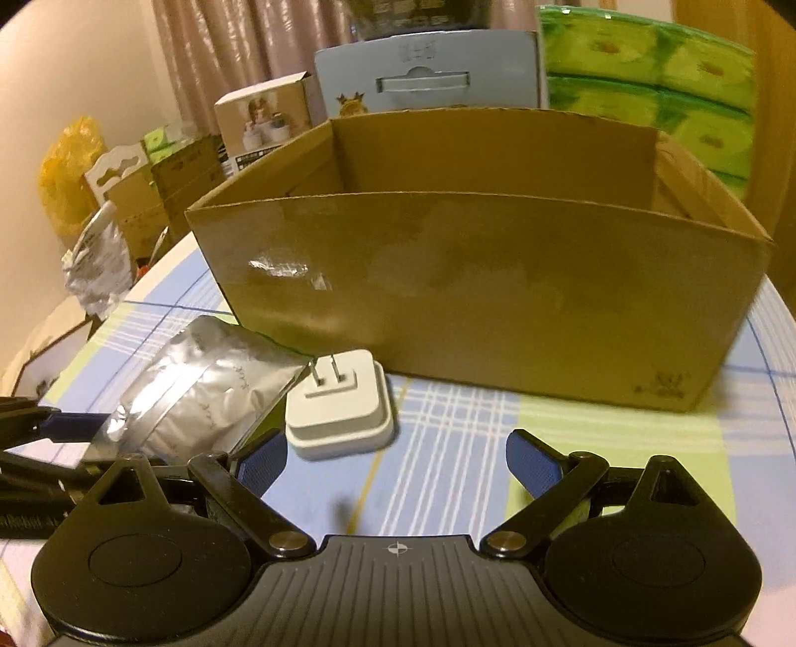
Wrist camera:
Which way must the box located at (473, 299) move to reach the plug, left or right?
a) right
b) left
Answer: b)
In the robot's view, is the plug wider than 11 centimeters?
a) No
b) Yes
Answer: a)
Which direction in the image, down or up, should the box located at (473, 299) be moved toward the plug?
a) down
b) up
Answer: a)
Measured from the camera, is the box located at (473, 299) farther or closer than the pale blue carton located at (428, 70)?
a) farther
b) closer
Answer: b)
